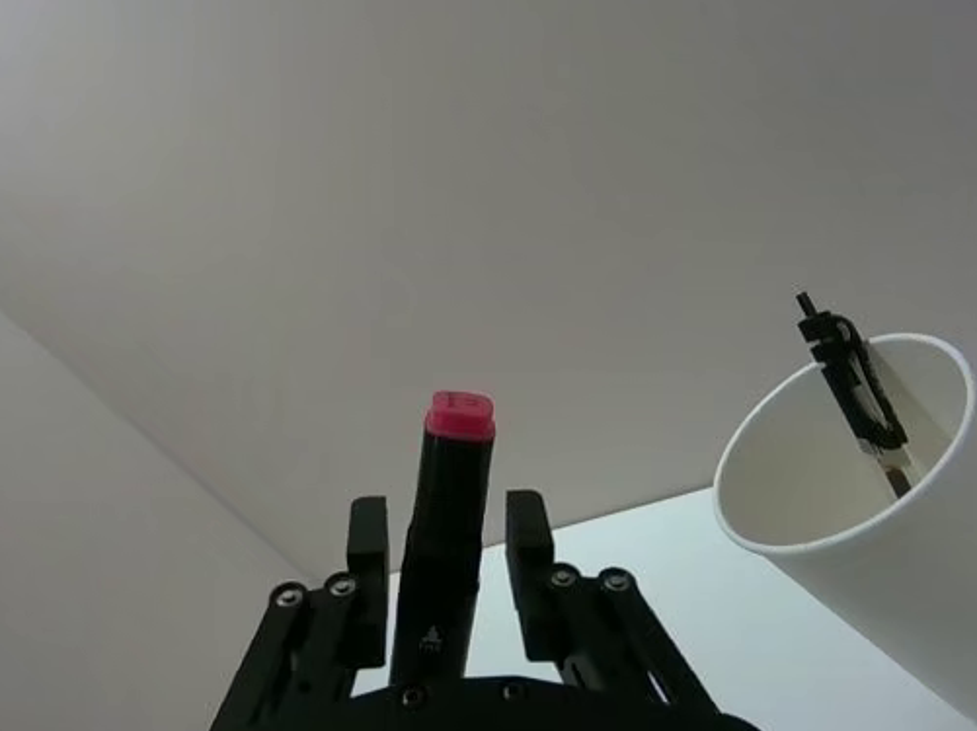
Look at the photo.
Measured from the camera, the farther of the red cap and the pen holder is the pen holder.
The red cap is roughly 1.3 centimeters across.
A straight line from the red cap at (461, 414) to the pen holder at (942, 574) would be 15.1 centimeters long.
